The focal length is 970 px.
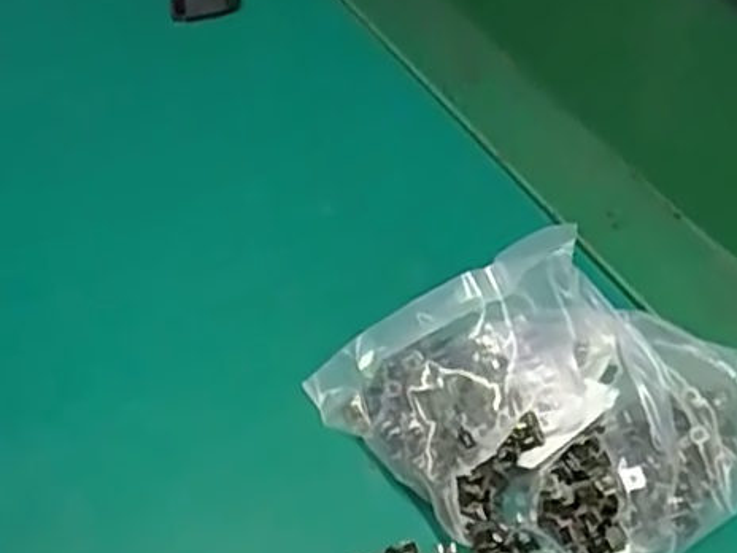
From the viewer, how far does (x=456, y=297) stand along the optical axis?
360 mm

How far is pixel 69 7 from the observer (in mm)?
903

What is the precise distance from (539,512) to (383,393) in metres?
0.070

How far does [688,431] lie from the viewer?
1.166 ft

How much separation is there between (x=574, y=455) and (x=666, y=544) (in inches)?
1.63

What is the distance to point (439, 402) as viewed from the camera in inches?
13.94

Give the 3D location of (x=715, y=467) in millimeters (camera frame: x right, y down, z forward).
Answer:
(119, 67, 351)

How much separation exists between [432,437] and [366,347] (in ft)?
0.147

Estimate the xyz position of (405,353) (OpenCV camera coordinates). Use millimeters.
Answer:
(14, 29, 369)

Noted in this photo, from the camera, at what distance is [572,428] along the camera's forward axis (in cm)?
35.7

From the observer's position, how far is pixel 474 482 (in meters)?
0.350

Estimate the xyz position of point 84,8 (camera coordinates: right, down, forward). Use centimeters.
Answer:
(-27.1, -25.7, 90.3)

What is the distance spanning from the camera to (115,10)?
906 millimetres

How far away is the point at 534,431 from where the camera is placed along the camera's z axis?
35.9 centimetres

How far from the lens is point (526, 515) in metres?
0.349

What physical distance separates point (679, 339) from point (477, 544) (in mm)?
103

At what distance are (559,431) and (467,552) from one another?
0.055m
